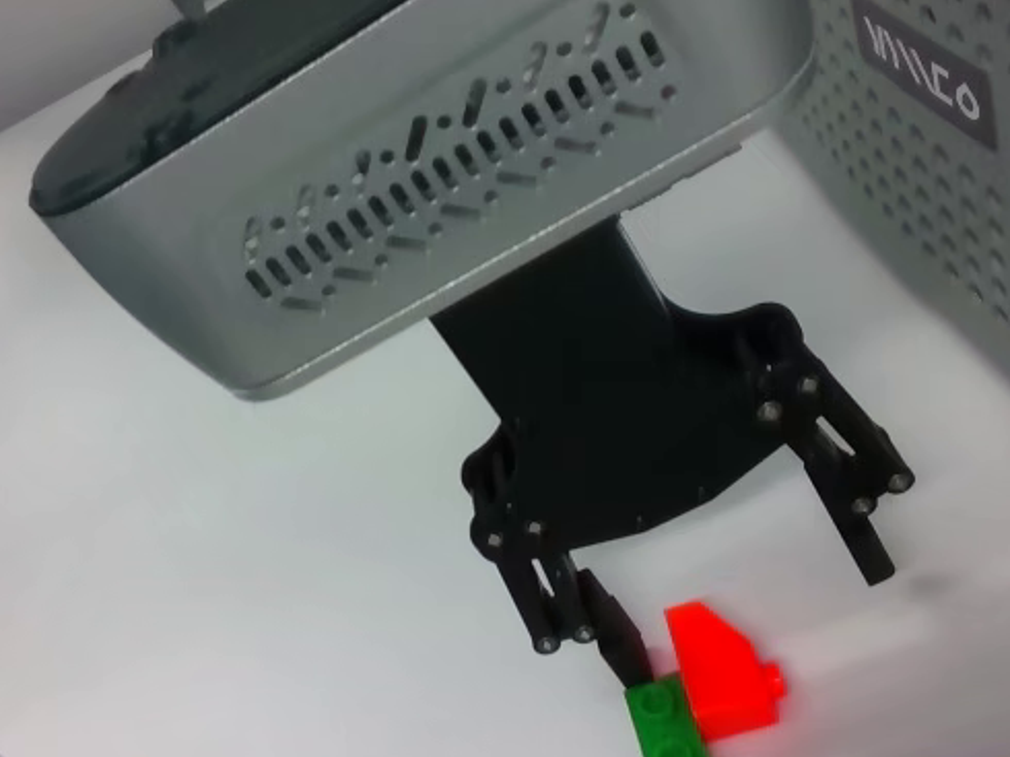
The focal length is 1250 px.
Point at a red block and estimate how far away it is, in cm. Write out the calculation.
Location: (732, 689)
Edge pixels: (715, 612), (746, 730)
Apparent span = sqrt((746 - 715)**2 + (730 - 612)**2) = 122 px
Real span ~ 2.9 cm
Depth = focal length * real span / apparent span = 1250 * 2.9 / 122 = 29.7 cm
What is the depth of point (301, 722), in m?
0.371
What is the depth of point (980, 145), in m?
0.284
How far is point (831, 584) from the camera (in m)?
0.332
